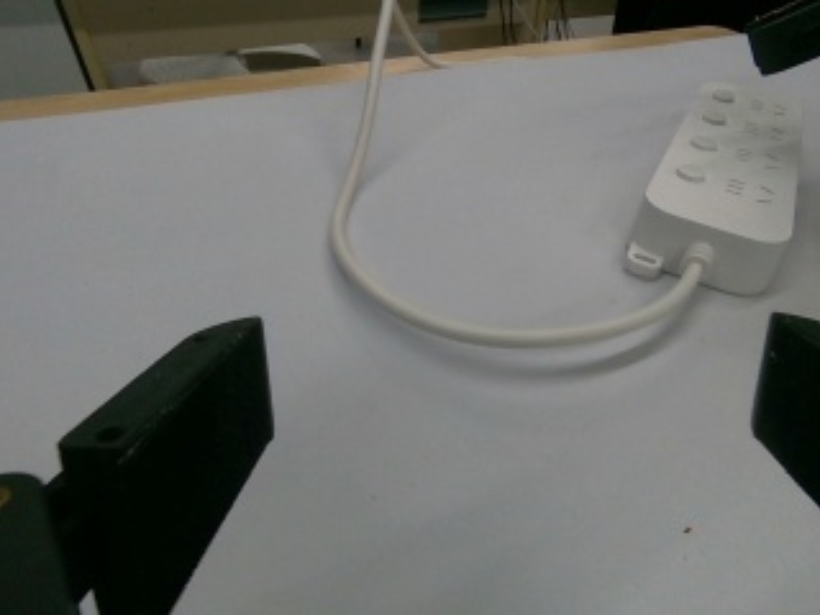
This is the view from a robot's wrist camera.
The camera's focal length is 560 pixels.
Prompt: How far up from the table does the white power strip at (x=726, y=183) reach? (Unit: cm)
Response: roughly 3 cm

